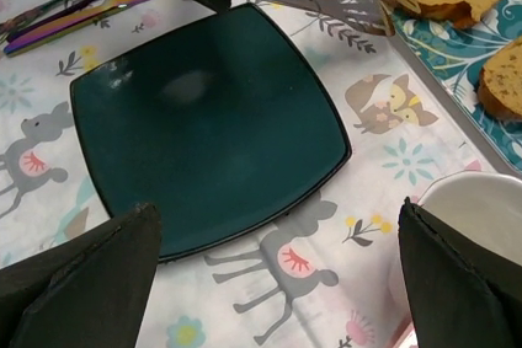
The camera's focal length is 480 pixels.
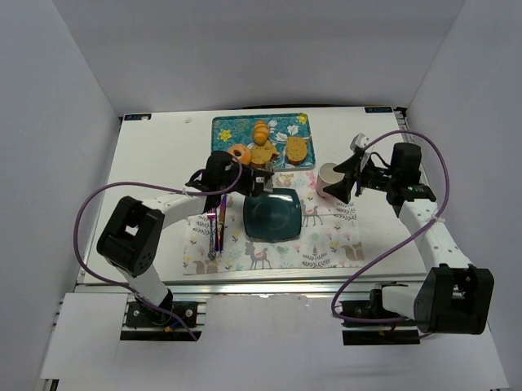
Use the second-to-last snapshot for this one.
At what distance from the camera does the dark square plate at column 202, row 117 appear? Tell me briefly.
Maybe 37.6 cm.
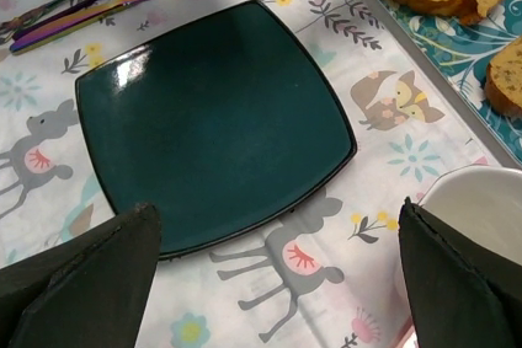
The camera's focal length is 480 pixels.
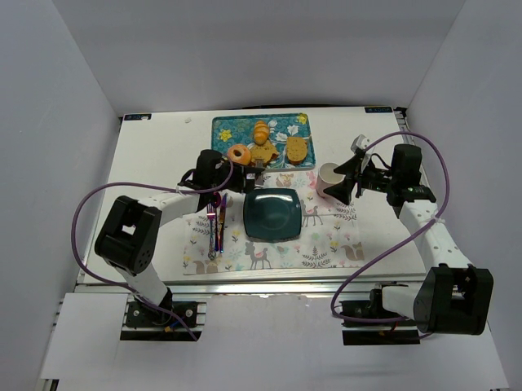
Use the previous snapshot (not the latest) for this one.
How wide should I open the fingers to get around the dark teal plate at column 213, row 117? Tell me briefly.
Somewhere near 18.8 cm.
